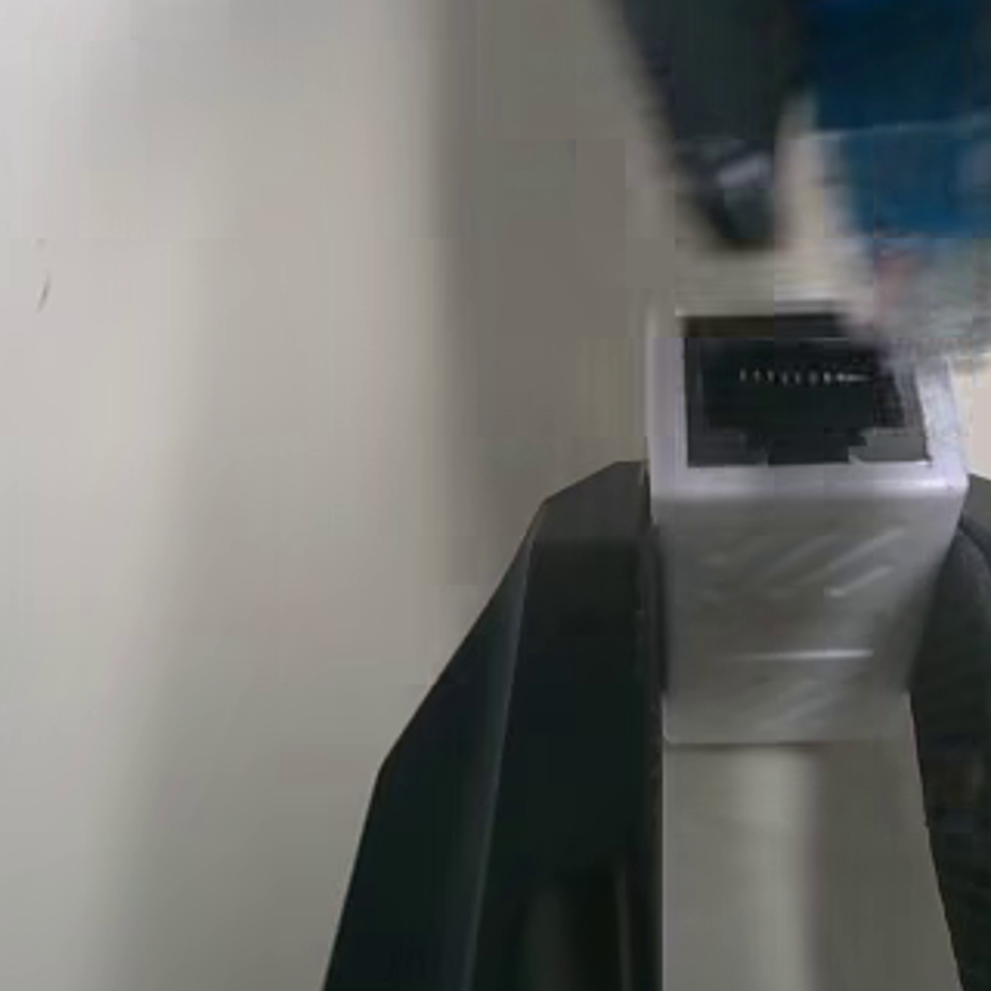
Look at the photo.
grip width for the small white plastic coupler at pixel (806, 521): 20 mm
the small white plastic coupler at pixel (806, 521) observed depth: 80 mm
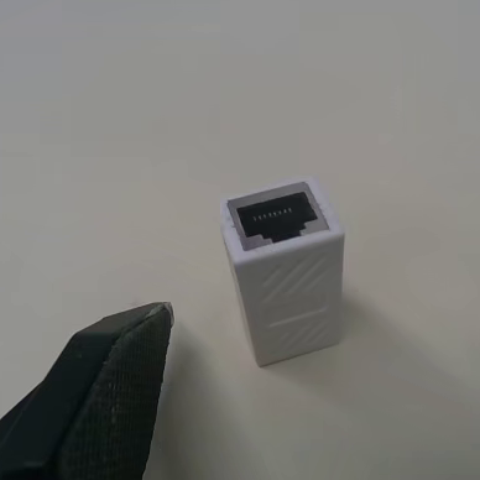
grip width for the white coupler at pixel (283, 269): 20 mm
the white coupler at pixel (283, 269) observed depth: 88 mm
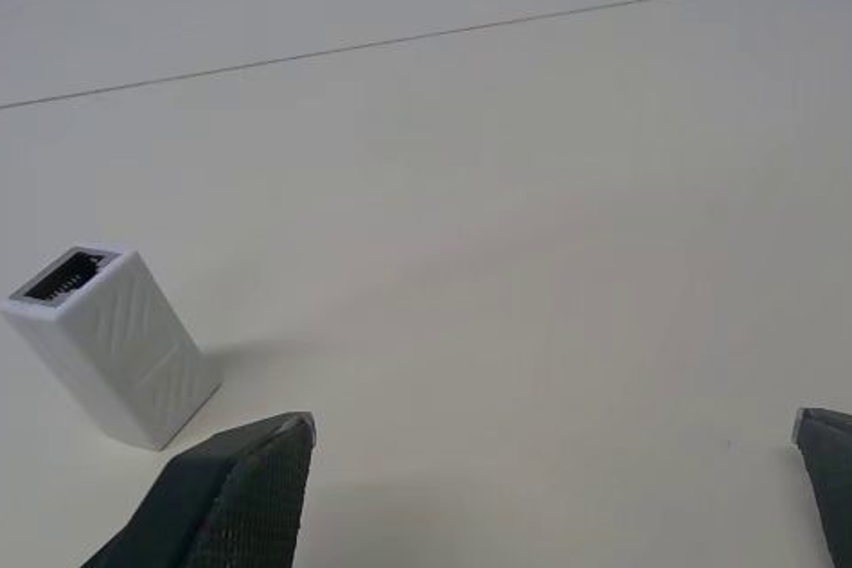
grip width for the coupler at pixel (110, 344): 25 mm
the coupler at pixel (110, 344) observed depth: 124 mm
